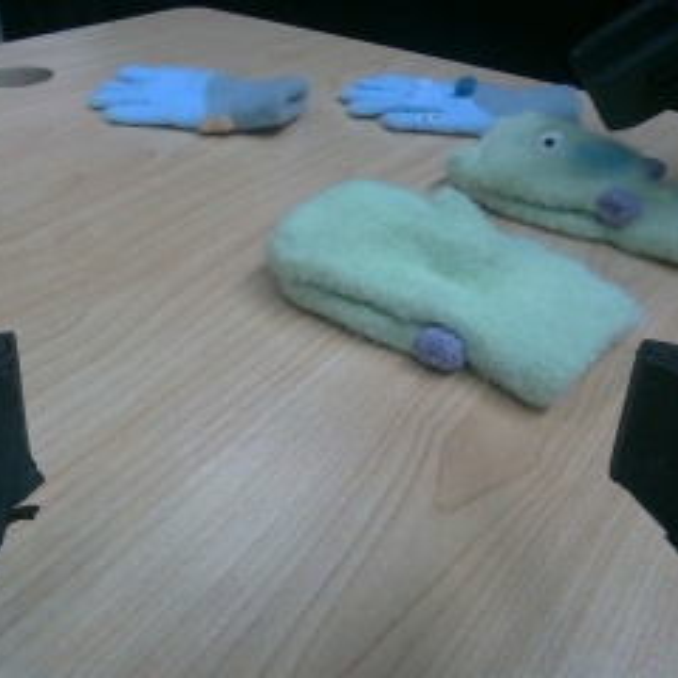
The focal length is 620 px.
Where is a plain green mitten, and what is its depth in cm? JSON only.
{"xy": [394, 261], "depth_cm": 20.1}
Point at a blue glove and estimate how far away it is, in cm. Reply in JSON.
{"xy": [207, 103], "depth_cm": 35.0}
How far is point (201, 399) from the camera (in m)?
0.180
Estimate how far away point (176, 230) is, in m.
0.256
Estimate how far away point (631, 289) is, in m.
0.230
